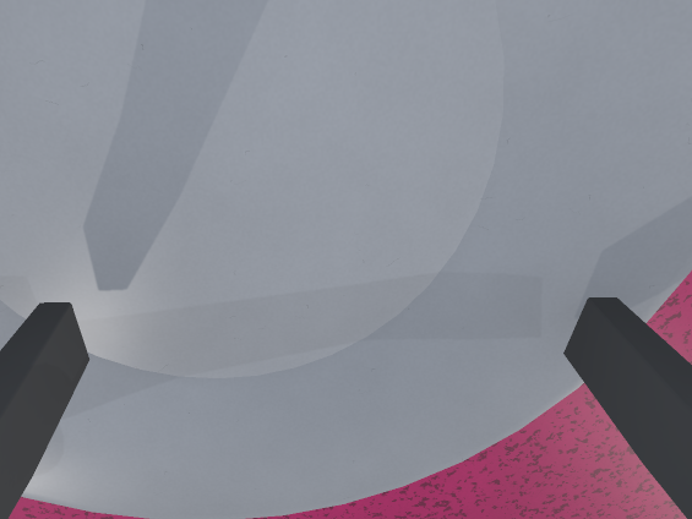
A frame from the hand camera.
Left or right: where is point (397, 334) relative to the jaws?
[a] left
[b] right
b
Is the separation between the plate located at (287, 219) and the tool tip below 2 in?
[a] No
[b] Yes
b
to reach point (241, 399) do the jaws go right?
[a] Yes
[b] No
b
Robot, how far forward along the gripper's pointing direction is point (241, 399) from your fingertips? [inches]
0.4 in.
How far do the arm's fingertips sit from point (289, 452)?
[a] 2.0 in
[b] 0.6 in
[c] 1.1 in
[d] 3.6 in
a
